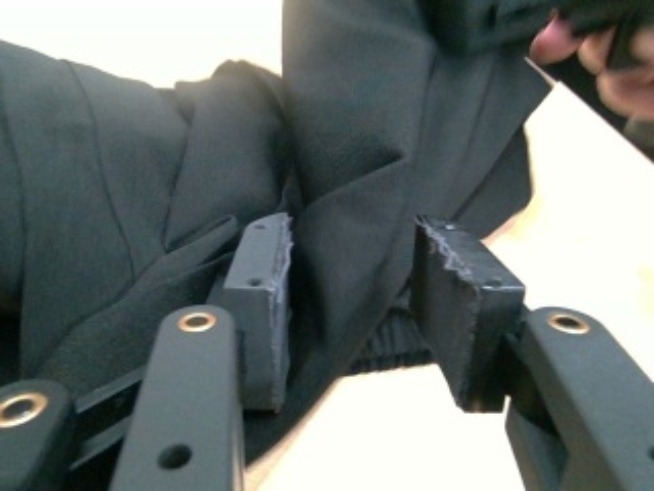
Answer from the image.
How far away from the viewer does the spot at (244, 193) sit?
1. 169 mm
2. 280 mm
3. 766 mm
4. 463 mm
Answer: 1
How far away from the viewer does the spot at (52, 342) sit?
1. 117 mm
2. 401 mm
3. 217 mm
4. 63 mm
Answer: 1
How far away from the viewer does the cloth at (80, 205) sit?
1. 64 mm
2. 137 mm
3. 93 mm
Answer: 2
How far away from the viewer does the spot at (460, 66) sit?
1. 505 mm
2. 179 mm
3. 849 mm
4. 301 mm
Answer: 2
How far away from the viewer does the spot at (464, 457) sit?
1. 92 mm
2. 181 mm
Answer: 2
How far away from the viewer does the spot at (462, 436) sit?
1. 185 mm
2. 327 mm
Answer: 1
